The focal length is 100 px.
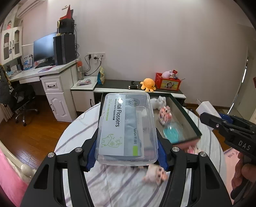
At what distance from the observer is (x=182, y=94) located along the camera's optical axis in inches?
48.27

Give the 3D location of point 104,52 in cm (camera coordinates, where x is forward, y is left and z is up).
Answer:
(117.8, 30.4, 68.9)

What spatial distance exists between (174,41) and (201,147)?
4.564ft

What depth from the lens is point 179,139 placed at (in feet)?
0.88

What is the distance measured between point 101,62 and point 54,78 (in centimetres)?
68.8

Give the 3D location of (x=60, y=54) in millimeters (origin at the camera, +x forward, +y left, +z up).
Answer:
(838, 758, 560)

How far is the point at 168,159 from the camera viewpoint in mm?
65

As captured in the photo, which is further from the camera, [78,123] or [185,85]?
[185,85]

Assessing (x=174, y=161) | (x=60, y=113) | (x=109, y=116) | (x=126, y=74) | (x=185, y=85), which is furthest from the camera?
(x=185, y=85)

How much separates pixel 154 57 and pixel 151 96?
3.559 feet

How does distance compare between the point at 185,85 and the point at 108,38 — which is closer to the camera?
the point at 108,38

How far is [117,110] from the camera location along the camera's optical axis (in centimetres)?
11.0

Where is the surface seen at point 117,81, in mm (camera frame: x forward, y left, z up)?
(1349, 143, 306)

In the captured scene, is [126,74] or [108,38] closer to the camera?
[108,38]

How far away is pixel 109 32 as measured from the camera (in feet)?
3.36

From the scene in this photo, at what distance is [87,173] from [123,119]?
0.18 m

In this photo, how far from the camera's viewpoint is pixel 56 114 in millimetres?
1066

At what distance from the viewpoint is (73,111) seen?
3.827ft

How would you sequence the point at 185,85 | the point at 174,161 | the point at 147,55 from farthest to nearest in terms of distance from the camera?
the point at 185,85 > the point at 147,55 > the point at 174,161

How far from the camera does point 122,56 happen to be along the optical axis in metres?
1.23

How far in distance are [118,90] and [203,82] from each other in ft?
5.15

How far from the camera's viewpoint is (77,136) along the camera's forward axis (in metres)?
0.25

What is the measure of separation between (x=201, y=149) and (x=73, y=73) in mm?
1365
